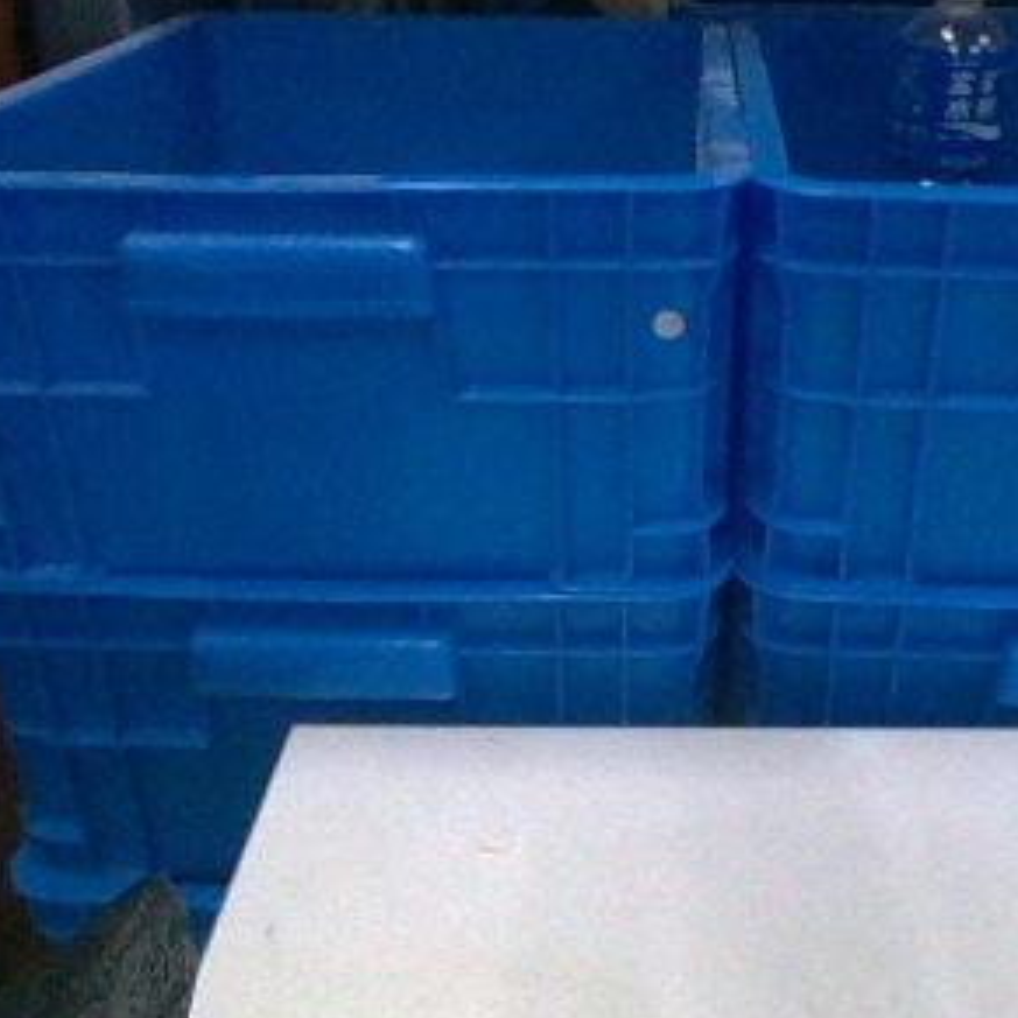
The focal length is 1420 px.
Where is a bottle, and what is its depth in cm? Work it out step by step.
Location: (953, 64)
Opposite edges: (895, 60), (1004, 65)
Apparent size = sqrt((1004 - 895)**2 + (65 - 60)**2) = 109 px
True size ~ 5.8 cm
Depth = focal length * true size / apparent size = 1420 * 5.8 / 109 = 75.6 cm
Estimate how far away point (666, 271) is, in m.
0.483
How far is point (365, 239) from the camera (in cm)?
46.7
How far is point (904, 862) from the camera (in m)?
0.492
